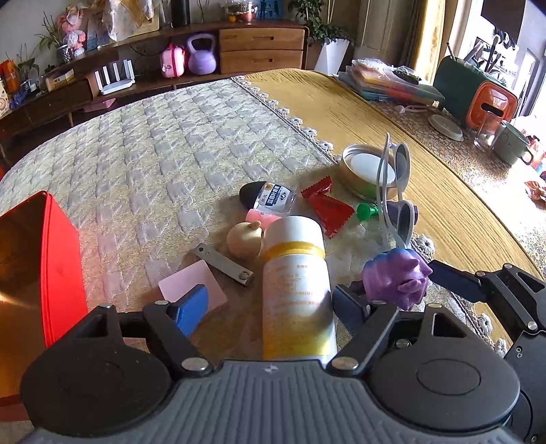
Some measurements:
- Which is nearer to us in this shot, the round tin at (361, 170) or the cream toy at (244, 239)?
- The cream toy
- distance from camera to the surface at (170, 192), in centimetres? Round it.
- 25 centimeters
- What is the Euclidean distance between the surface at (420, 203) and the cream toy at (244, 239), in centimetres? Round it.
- 21 centimeters
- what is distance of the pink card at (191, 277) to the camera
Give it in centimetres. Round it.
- 19 centimeters
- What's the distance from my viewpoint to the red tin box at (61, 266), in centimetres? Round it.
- 15 centimeters
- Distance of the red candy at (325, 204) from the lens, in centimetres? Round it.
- 22 centimeters
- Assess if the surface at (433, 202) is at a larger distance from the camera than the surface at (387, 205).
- Yes
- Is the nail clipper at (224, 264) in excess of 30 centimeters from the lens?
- No
